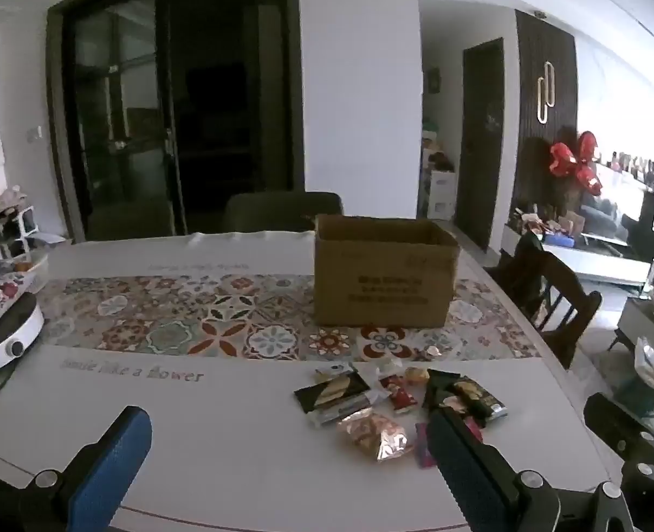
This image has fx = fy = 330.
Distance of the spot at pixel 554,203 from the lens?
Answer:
8.0 feet
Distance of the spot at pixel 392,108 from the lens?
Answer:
5.1 feet
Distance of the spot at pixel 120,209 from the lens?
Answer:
3.3 feet
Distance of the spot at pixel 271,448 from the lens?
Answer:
1.1 feet
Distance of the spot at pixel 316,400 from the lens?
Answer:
1.3 feet
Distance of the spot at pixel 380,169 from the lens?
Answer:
5.5 feet
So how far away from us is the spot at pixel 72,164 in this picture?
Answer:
5.2 feet
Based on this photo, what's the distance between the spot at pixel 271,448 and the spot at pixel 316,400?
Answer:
0.3 feet
